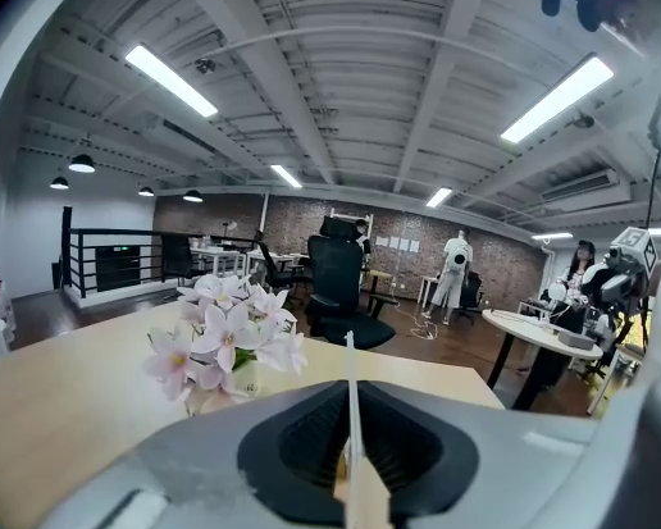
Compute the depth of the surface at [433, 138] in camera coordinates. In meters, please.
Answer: The camera is 2.384 m from the surface at [433, 138].
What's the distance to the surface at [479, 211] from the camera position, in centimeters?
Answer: Estimated at 412.2 cm.
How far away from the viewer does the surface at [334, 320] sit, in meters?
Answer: It's about 1.255 m away.
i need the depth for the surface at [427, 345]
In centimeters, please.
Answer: About 217.7 cm from the camera.
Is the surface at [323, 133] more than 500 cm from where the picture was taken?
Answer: nope
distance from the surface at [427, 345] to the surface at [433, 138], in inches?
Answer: About 115.2 in.
